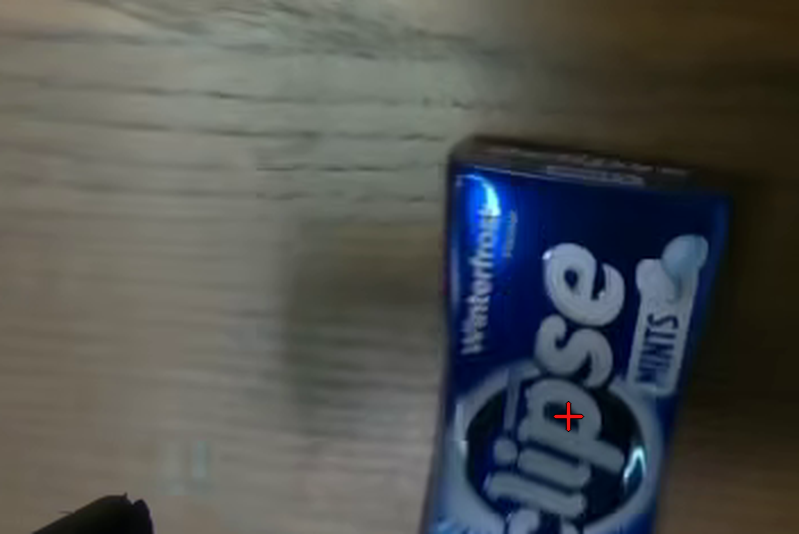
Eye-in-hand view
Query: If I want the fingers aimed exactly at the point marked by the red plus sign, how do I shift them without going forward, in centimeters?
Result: right by 0.8 cm, then up by 0.5 cm
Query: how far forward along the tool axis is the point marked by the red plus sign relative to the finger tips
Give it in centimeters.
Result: 1.2 cm
